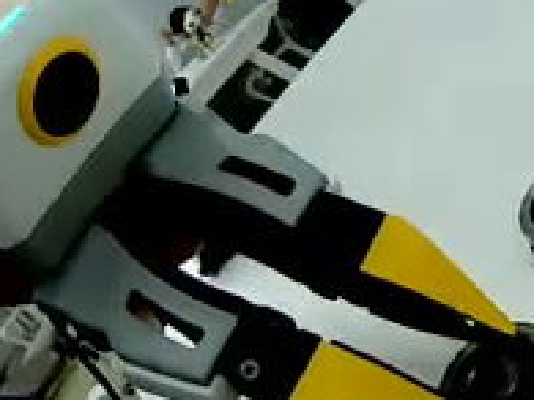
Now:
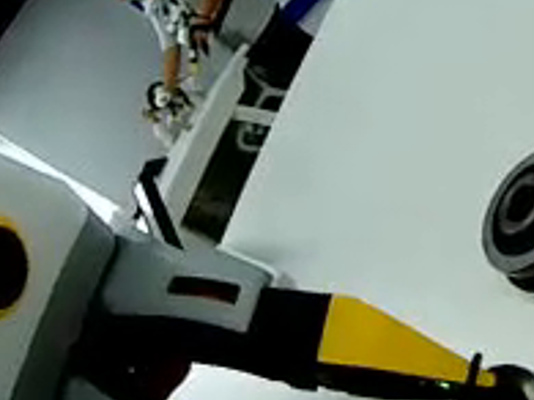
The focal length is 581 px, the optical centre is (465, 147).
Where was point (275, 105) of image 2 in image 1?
[293, 57]
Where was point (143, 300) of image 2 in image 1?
[191, 169]
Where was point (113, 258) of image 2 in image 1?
[169, 123]
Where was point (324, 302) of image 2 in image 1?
[377, 218]
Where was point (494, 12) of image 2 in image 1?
out of view
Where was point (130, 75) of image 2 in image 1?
out of view
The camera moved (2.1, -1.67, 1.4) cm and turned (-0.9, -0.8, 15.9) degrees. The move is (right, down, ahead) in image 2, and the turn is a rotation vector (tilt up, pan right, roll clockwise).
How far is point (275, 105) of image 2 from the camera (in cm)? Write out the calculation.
Same point in image 1: (293, 57)
Lens distortion: too large to triangulate
Depth ≈ 220.9 cm
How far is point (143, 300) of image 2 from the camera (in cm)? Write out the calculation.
Same point in image 1: (191, 169)
Lens distortion: too large to triangulate
Depth ≈ 15.2 cm
